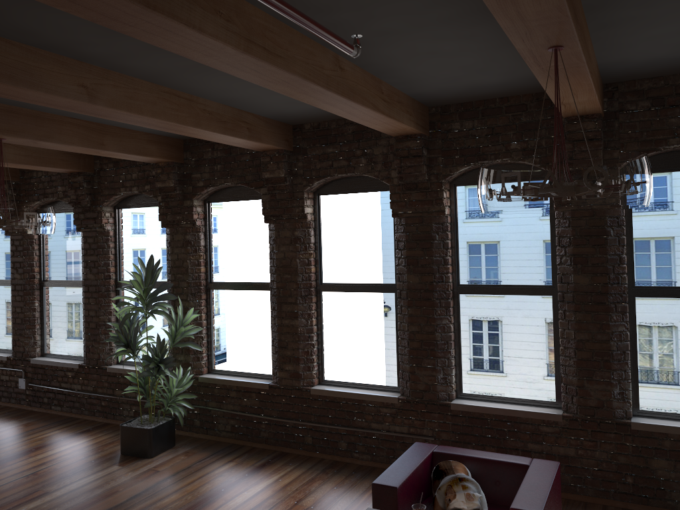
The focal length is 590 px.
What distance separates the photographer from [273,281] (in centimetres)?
627

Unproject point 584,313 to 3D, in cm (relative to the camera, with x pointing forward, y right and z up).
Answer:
(484, 201, -70)

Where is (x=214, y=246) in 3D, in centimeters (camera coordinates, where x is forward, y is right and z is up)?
(683, -146, -21)

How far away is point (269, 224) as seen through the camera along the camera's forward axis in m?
6.32

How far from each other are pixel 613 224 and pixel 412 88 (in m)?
1.96

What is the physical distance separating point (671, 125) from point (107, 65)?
4.13 m

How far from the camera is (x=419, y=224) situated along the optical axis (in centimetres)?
549

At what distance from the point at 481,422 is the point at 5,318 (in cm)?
697

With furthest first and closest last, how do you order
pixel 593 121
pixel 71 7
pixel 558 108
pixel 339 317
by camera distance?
pixel 339 317 → pixel 593 121 → pixel 558 108 → pixel 71 7

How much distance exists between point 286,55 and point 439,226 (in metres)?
2.68

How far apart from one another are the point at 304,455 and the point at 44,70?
4.33 meters

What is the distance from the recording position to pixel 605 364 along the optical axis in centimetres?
476

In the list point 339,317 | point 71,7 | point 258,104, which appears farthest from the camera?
point 339,317

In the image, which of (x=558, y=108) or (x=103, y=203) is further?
(x=103, y=203)

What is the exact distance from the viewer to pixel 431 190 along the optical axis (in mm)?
5397

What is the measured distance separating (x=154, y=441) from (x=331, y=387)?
1920 millimetres

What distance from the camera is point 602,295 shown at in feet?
15.6

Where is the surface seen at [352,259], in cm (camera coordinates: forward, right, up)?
(602, 13, -33)

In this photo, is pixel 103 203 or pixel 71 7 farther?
pixel 103 203

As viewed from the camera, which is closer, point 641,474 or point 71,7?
point 71,7

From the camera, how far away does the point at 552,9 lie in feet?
7.99

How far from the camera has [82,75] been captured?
3787mm

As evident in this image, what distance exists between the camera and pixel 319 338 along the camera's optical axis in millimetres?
6143
